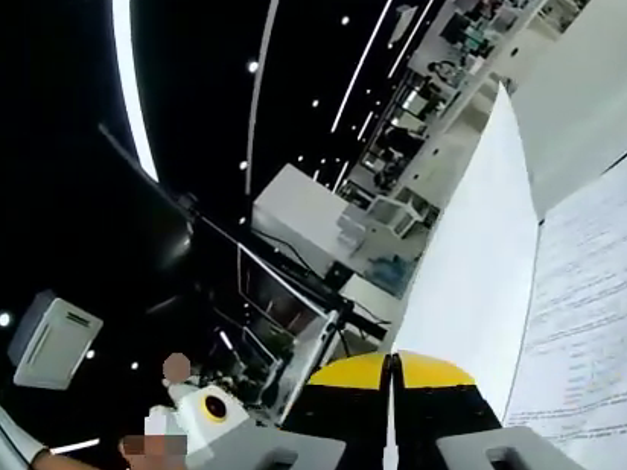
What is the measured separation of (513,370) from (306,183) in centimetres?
511.1

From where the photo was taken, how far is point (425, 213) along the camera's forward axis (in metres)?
3.18

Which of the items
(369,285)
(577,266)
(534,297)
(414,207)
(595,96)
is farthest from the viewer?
(414,207)

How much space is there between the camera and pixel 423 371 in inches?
3.53

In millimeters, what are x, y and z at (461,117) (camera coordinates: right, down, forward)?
(1334, -1087, 2588)

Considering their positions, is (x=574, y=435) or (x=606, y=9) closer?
(x=574, y=435)

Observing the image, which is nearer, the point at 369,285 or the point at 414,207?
the point at 369,285

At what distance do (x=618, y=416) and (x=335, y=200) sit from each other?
501.2 cm

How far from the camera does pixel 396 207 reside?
3283 millimetres

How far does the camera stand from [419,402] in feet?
0.25

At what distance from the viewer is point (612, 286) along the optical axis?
0.15 metres

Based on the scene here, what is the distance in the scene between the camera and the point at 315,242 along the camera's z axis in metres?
4.61

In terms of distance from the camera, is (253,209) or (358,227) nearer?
(358,227)

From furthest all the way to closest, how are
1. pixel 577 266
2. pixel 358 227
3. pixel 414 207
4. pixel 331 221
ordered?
pixel 331 221
pixel 358 227
pixel 414 207
pixel 577 266

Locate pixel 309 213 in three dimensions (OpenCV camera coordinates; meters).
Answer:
(-0.060, -0.320, 4.882)

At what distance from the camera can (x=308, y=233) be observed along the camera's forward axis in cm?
469.0

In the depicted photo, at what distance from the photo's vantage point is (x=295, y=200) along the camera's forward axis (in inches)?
196.51

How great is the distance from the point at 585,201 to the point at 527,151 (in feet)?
1.01

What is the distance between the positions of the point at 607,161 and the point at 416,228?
3.19 metres

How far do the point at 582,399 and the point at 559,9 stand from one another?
442.8 cm

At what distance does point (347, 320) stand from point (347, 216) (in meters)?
3.37

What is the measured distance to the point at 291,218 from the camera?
4.79m

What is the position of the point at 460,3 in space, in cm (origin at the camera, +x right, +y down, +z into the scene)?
(203.0, -353.2, 356.1)
